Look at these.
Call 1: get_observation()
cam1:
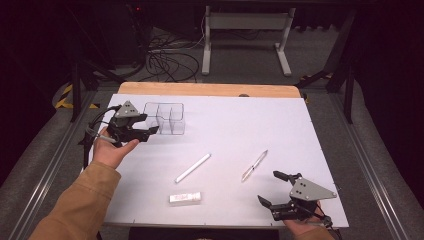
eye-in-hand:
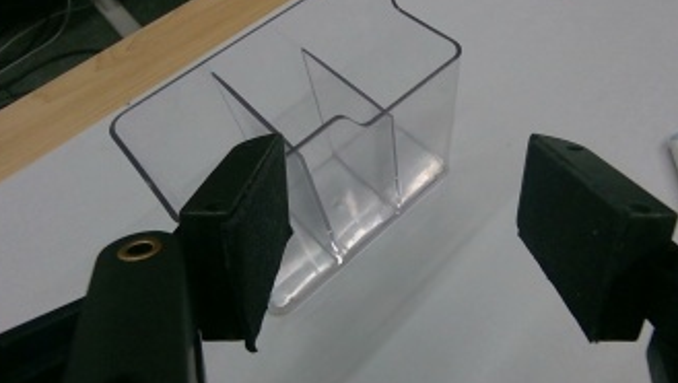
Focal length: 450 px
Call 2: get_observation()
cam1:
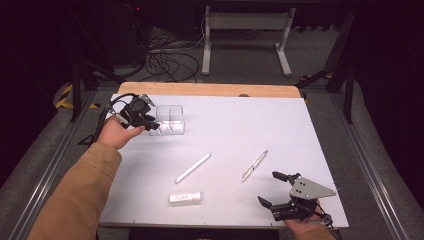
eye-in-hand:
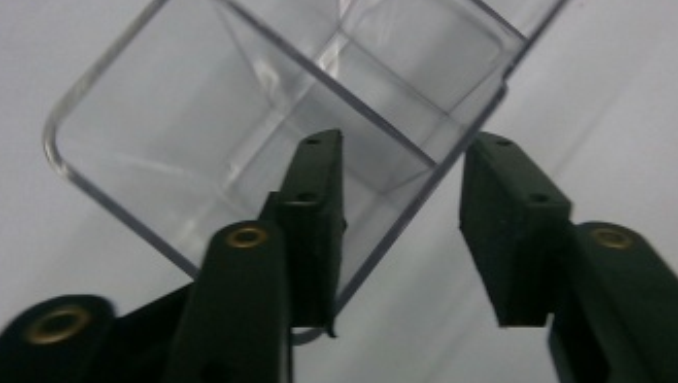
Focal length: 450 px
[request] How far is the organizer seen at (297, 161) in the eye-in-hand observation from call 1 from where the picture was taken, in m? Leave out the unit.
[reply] 0.156
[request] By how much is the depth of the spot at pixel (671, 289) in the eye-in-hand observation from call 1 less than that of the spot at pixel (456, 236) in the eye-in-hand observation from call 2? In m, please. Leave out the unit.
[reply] 0.108
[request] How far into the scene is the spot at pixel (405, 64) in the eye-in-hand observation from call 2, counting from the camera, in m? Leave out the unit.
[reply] 0.192
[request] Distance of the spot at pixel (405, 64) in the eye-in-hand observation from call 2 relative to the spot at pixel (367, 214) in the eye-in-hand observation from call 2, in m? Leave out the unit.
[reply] 0.067
